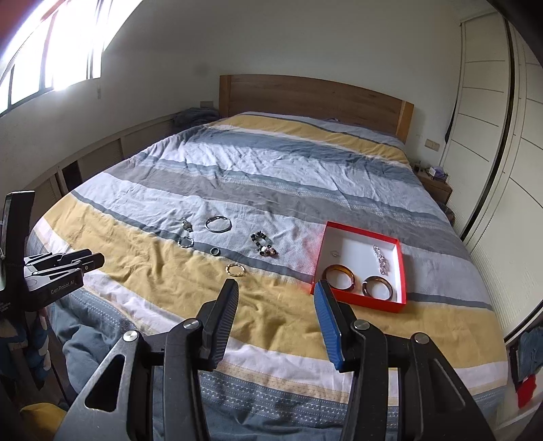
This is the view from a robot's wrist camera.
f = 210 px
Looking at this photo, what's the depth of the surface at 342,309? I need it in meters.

about 0.096 meters

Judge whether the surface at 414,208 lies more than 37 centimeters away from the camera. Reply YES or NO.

YES

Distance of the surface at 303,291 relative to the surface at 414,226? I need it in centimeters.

about 50.9 centimeters

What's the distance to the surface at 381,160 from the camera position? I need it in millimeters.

about 1241 millimeters

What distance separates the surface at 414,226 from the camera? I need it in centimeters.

about 63.0 centimeters

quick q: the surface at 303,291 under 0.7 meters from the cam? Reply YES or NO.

YES

